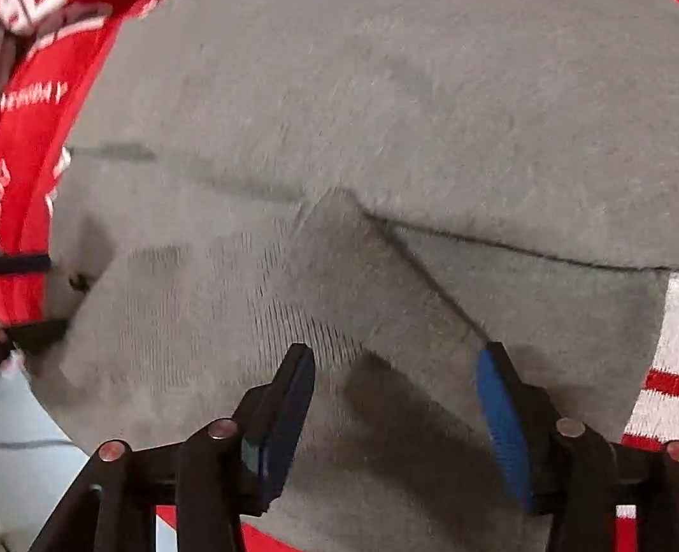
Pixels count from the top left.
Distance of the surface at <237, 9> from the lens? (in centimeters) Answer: 23.5 cm.
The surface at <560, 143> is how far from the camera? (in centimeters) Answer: 13.1 cm.
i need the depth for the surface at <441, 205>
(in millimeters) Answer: 144 mm.
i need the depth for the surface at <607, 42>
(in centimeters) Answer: 13.0 cm.
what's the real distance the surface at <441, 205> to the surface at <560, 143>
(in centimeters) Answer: 5.6 cm.
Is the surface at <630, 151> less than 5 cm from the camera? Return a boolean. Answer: False
